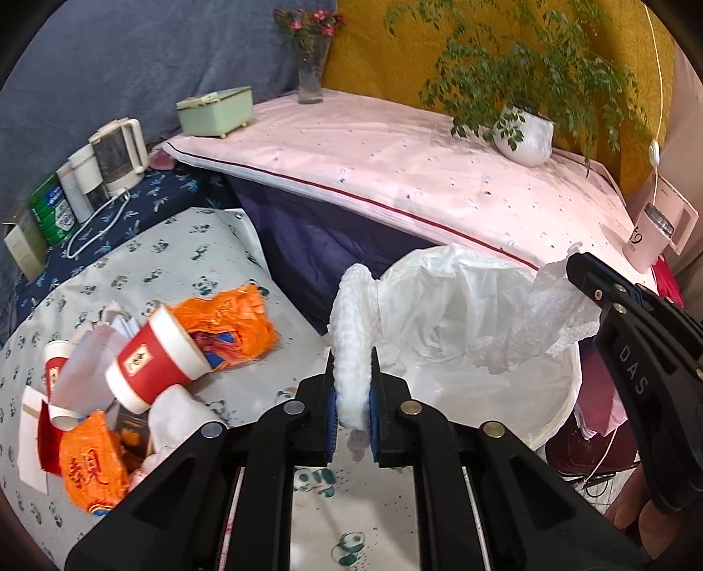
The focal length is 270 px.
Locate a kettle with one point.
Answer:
[119,154]

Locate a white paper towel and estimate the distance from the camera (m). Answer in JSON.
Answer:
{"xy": [356, 299], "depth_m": 0.119}

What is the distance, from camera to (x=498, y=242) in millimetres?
299

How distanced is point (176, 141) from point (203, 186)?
0.18m

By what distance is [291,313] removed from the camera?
282mm

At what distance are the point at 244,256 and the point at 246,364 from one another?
16.8 centimetres

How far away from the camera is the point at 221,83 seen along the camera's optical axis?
27.01 inches

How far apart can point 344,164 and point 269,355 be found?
30.5 cm

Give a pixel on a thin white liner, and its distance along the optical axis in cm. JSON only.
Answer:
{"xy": [462, 308], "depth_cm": 34.3}

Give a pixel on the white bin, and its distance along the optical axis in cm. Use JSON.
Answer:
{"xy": [558, 422], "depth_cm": 16.9}

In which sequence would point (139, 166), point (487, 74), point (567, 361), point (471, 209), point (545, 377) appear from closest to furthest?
point (567, 361) → point (545, 377) → point (471, 209) → point (487, 74) → point (139, 166)

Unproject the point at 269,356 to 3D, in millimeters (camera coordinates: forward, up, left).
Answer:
(235, -66, 77)

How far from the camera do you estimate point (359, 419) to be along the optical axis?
0.09 m

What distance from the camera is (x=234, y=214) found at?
51.4cm

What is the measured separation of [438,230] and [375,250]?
29.3 cm

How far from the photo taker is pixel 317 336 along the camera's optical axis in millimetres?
269

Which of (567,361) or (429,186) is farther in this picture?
(429,186)

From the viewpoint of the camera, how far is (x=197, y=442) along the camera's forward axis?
0.187 feet

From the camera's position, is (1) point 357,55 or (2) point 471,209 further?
(1) point 357,55

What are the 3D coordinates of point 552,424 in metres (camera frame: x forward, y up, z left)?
(0.173, -0.128, -0.184)

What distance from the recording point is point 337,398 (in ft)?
0.30

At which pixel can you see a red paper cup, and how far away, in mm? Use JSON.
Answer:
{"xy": [158, 360], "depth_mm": 165}
